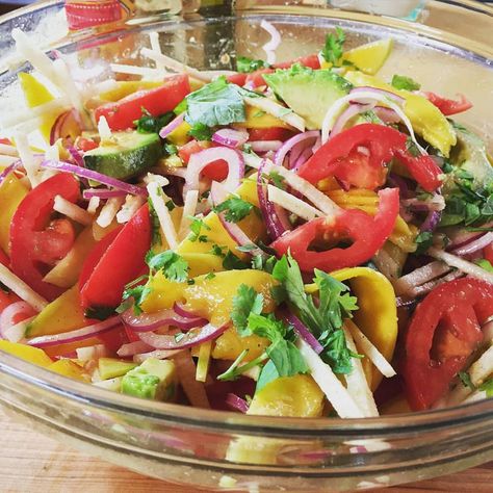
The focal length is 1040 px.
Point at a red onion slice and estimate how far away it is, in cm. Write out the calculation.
Location: (95, 177)
Endpoints: (43, 161), (147, 193)
Span in pixels = √((147 − 43)² + (193 − 161)²) = 109 px
True span ≈ 5.0 cm
Distance from the camera = focal length × true span ÷ span in pixels = 1040 × 5.0 ÷ 109 = 47.7 cm
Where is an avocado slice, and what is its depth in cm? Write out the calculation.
Location: (308, 91)
Endpoints: (264, 79), (344, 95)
Span in pixels = √((344 − 264)² + (95 − 79)²) = 82 px
True span ≈ 3.9 cm
Distance from the camera = focal length × true span ÷ span in pixels = 1040 × 3.9 ÷ 82 = 49.5 cm
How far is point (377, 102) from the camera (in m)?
0.492
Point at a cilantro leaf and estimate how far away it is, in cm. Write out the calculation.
Location: (215, 104)
Endpoints: (186, 109), (242, 99)
Span in pixels = √((242 − 186)² + (109 − 99)²) = 57 px
True span ≈ 2.7 cm
Distance from the camera = focal length × true span ÷ span in pixels = 1040 × 2.7 ÷ 57 = 49.3 cm
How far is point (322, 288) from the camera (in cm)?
42.3
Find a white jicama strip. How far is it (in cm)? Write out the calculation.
Location: (295, 184)
Endpoints: (243, 153), (338, 210)
Span in pixels = √((338 − 243)² + (210 − 153)²) = 111 px
True span ≈ 4.9 cm
Distance from the camera = focal length × true span ÷ span in pixels = 1040 × 4.9 ÷ 111 = 45.9 cm
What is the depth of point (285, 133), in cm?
50.4
